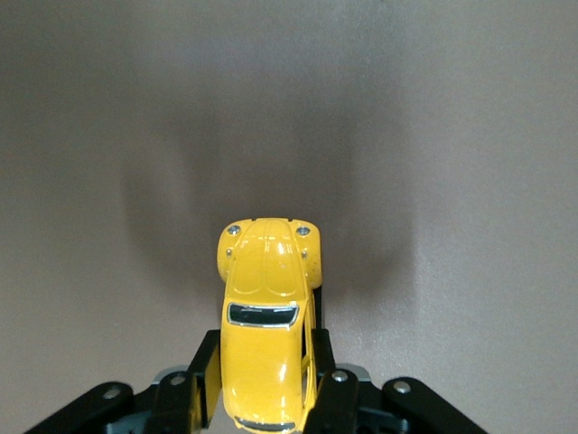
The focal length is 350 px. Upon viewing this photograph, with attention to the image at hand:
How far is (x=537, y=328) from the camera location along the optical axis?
0.511 feet

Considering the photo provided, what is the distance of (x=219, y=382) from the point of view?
5.64 inches

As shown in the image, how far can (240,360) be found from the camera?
0.450ft

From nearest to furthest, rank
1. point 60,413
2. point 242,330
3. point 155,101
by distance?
point 60,413, point 242,330, point 155,101

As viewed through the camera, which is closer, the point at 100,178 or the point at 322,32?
the point at 322,32

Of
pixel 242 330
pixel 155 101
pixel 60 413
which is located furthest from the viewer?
pixel 155 101

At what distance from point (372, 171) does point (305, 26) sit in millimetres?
71

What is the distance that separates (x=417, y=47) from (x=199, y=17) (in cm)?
9.9

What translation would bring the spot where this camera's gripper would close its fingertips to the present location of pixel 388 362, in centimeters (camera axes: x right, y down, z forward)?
(5.7, 0.9, 0.2)

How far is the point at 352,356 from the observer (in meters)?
0.17

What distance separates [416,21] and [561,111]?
0.236 feet

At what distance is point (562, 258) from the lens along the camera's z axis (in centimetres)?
15.2

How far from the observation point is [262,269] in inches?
5.69

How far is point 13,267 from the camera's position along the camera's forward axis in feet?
0.61

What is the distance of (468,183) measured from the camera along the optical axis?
15.3cm

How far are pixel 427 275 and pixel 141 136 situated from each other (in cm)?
15.1

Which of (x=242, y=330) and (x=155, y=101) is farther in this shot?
(x=155, y=101)

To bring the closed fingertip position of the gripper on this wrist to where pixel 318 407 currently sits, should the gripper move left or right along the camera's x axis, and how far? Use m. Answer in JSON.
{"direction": "right", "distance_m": 0.018}

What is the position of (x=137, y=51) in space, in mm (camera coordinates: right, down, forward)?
(-74, -80, 166)

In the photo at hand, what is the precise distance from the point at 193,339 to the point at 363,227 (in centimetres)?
10.2

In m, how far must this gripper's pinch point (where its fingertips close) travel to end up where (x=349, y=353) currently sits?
0.04

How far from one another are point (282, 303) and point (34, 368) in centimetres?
15.7

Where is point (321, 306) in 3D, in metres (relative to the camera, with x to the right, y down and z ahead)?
(0.014, 0.043, 0.168)

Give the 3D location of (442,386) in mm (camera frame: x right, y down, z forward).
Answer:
(71, 79, 164)

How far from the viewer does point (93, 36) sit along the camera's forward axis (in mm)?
168

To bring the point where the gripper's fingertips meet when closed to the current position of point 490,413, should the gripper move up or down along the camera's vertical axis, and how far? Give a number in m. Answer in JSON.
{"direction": "down", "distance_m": 0.032}

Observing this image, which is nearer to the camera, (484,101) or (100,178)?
(484,101)
